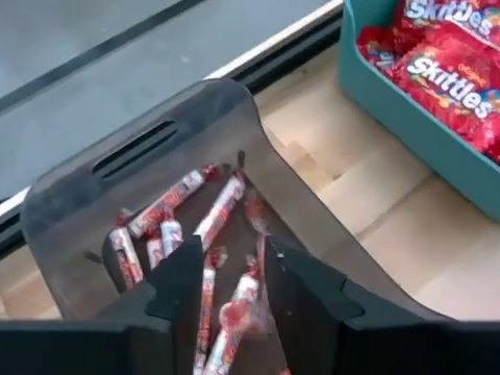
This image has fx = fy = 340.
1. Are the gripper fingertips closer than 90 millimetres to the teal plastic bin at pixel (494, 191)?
no
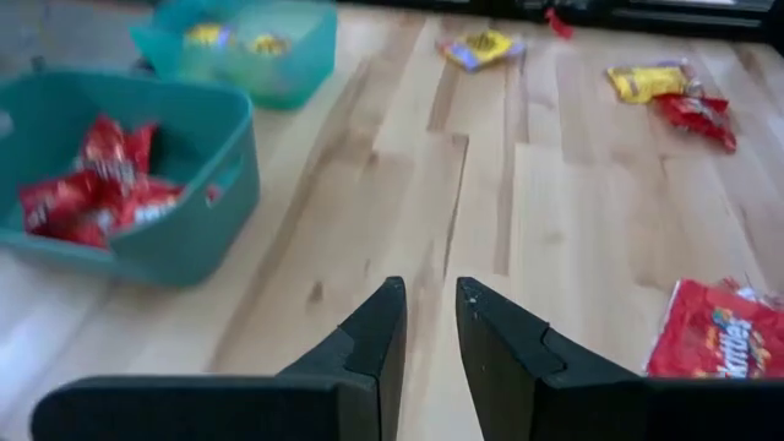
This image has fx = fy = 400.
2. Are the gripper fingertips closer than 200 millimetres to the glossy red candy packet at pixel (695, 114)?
no
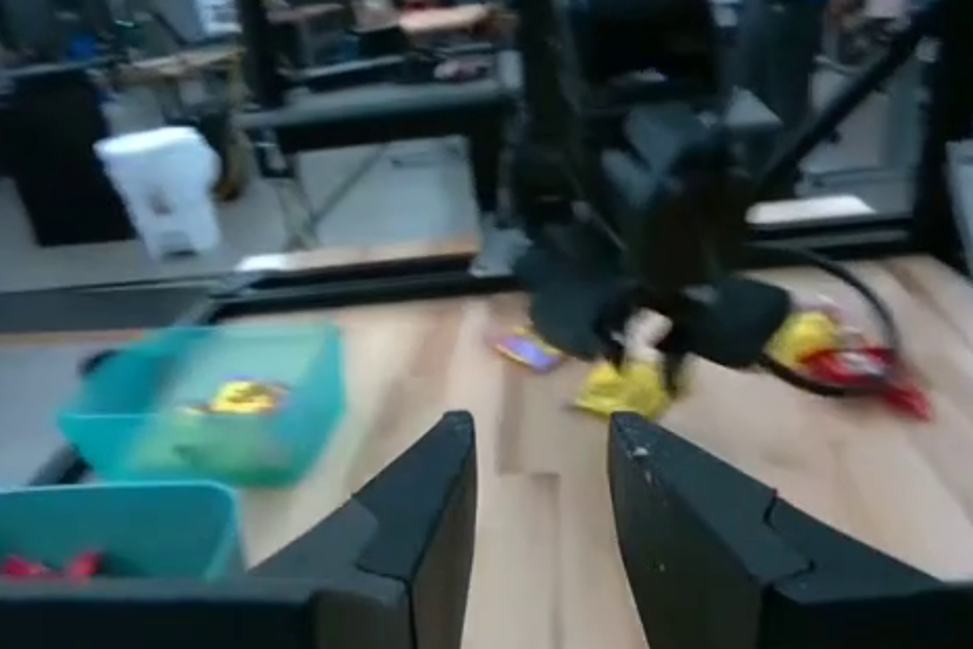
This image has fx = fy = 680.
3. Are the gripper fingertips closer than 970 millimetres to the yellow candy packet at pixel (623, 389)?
yes
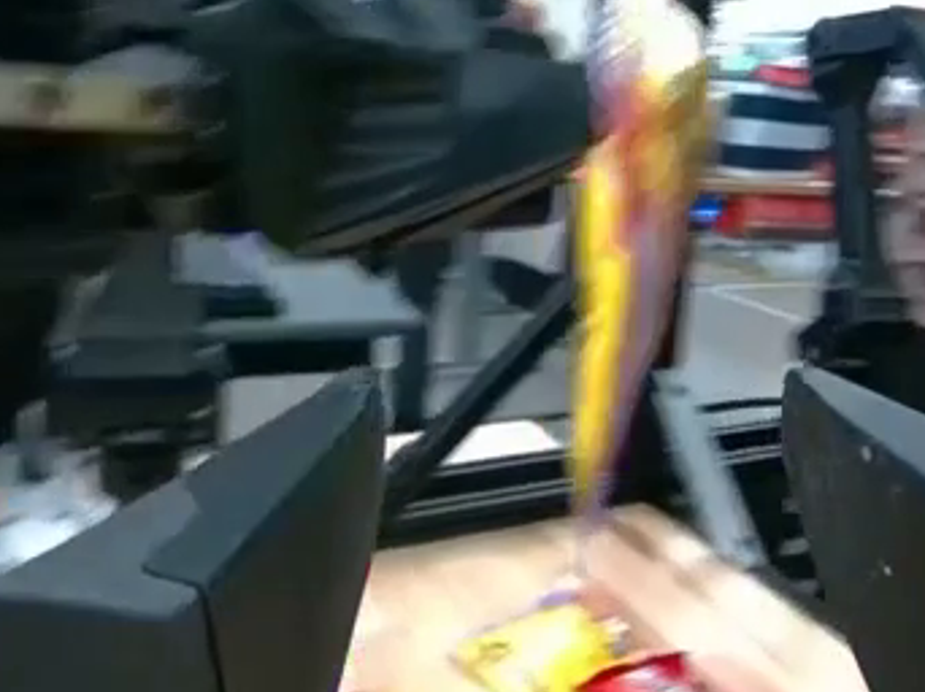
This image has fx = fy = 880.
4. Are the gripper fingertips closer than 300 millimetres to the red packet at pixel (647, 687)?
no
